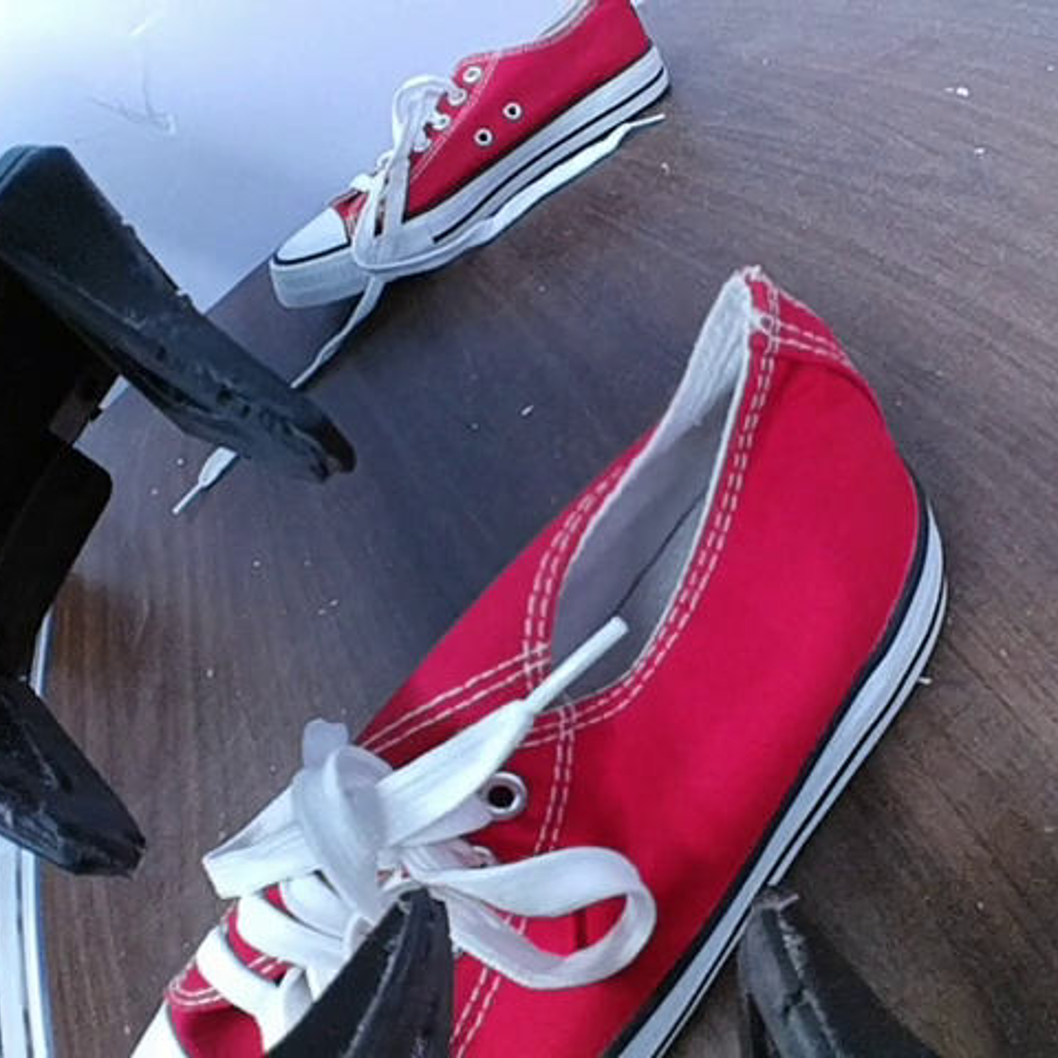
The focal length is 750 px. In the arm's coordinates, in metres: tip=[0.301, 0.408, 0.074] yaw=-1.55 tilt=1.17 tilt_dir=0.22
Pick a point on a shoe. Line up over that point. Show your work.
Shoe: pixel (483, 131)
Where the gripper would land: (654, 945)
Offset right in the picture ≈ -0.052 m
Offset up in the picture ≈ 0.346 m
Picture right, in the arm's axes = (cos(yaw), sin(yaw)) = (cos(-1.55), sin(-1.55)) = (0.021, -1.000)
Picture up, in the arm's axes = (-sin(yaw), cos(yaw)) = (1.000, 0.021)
Move = offset right * picture right + offset up * picture up = -0.052 * (0.021, -1.000) + 0.346 * (1.000, 0.021) = (0.345, 0.059) m
New position = tip + move = (0.301, 0.408) + (0.345, 0.059) = (0.646, 0.467) m
Length of the move = sqrt(0.345^2 + 0.059^2) = 0.350 m
Lined up before moving (within 0.02 m)? 0.350 >= 0.02, so no
